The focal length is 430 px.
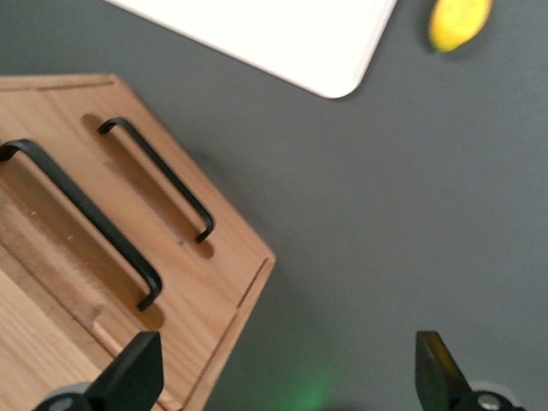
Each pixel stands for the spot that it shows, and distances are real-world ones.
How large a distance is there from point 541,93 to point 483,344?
0.362 meters

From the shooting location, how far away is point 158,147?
56.8 centimetres

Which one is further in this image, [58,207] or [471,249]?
[471,249]

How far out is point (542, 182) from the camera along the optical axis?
51.7 centimetres

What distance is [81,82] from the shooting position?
0.529 meters

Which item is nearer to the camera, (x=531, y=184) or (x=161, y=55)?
(x=531, y=184)

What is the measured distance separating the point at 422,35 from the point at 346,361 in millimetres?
486

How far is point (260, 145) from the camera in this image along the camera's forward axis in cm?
58.8

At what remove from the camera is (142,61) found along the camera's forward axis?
1.925 feet

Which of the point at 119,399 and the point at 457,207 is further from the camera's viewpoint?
the point at 457,207

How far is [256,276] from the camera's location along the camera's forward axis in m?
0.564

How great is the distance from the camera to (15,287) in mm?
310

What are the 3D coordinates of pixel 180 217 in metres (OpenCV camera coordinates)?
(-0.106, 0.013, 0.506)

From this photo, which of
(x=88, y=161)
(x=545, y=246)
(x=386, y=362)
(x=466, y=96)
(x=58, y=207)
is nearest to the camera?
(x=58, y=207)

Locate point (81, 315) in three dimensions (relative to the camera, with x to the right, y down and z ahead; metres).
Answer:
(-0.141, 0.081, 0.331)

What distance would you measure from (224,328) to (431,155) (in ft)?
1.078

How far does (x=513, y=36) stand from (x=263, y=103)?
1.032 ft

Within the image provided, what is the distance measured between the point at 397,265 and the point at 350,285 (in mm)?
75

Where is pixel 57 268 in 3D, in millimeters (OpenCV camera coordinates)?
(-163, 48, 341)

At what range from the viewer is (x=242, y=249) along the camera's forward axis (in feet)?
1.885

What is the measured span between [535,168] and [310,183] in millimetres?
289

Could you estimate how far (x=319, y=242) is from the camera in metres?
0.616

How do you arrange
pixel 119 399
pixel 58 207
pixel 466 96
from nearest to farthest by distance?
pixel 119 399 → pixel 58 207 → pixel 466 96
